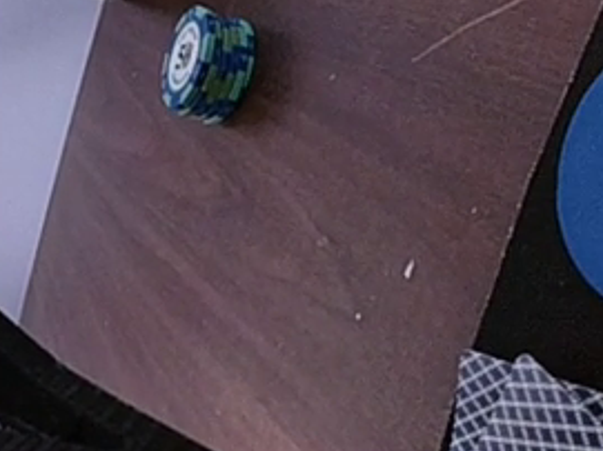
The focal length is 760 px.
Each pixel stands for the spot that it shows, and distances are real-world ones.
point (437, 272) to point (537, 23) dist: 6.0 cm
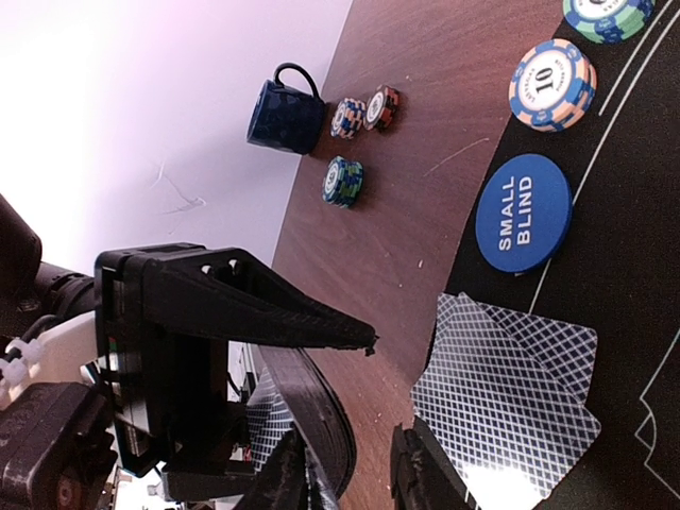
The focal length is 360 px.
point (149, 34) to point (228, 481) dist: 60.4 cm
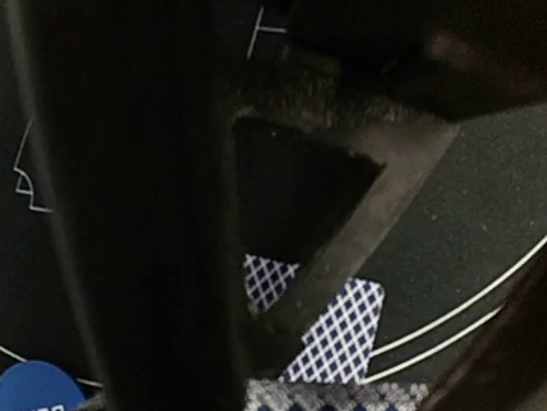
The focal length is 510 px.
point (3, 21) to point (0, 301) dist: 13.2 cm
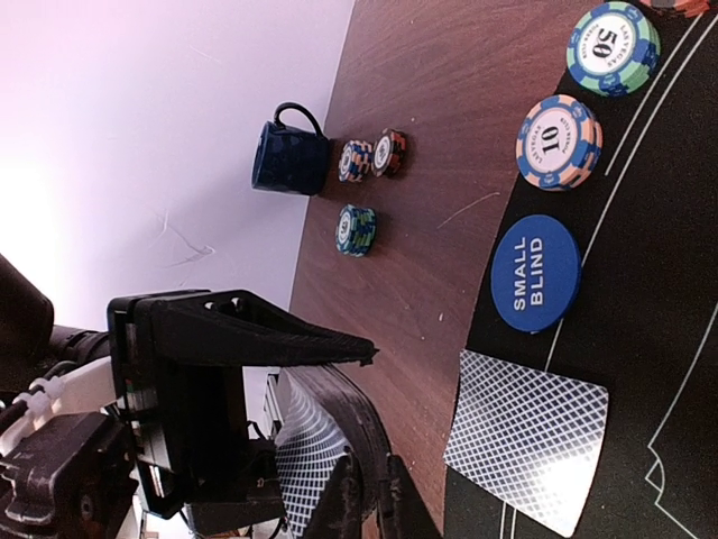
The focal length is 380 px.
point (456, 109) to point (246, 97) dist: 41.1 cm
